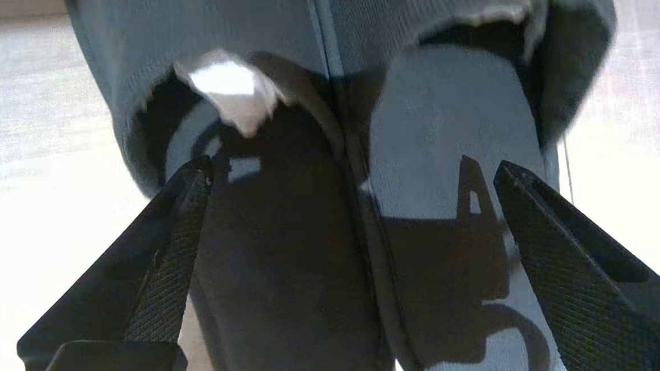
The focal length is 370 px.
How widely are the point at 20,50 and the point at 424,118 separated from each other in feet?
0.590

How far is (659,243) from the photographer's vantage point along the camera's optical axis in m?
0.173

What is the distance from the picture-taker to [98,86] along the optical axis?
0.522 ft

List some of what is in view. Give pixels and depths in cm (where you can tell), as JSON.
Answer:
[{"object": "small white tag", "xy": [224, 85]}, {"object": "slippers", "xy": [329, 146], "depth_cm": 10.7}]

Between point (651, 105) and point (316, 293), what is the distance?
7.40 inches

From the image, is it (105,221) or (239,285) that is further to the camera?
(105,221)

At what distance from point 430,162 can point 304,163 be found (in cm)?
3.7

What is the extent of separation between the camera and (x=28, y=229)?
160 mm

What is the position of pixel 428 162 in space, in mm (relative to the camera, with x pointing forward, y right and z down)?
(109, 29, -7)

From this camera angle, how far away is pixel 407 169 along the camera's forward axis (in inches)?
4.25

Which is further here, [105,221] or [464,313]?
[105,221]

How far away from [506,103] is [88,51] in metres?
0.166

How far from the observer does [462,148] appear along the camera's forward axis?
0.351 feet

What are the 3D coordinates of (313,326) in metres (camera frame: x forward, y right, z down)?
(0.103, -0.005, 0.040)

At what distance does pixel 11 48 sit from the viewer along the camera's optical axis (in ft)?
0.528

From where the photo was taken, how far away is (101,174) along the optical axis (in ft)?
0.530

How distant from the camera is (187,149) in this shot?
0.126 m

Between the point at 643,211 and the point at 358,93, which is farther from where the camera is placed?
the point at 643,211
